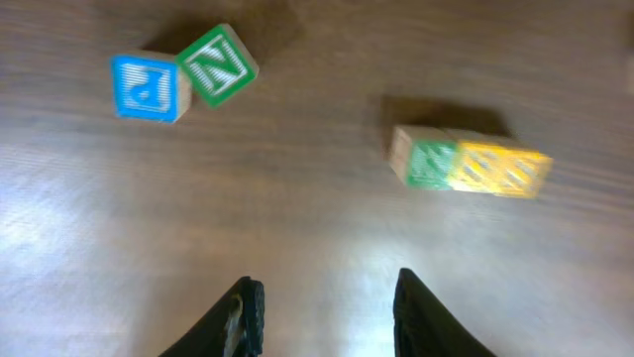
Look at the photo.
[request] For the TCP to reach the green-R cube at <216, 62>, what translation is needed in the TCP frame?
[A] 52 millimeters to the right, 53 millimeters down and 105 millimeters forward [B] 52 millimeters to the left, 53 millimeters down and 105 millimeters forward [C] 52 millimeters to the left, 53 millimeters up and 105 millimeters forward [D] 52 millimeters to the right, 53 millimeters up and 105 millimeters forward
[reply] [C] 52 millimeters to the left, 53 millimeters up and 105 millimeters forward
